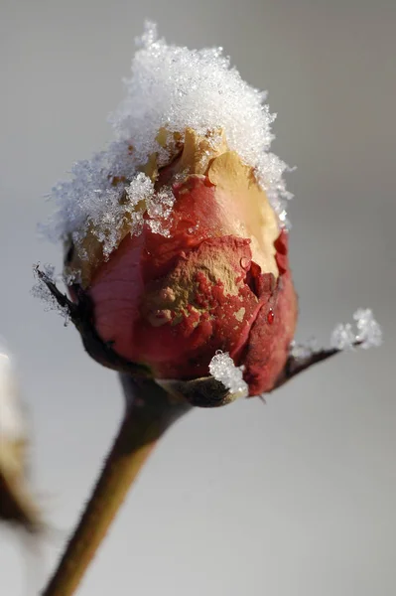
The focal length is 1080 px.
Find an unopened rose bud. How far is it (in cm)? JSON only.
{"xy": [186, 224], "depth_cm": 10.3}
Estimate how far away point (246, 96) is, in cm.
11.5
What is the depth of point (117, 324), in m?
0.105
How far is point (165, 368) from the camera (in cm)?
10.7
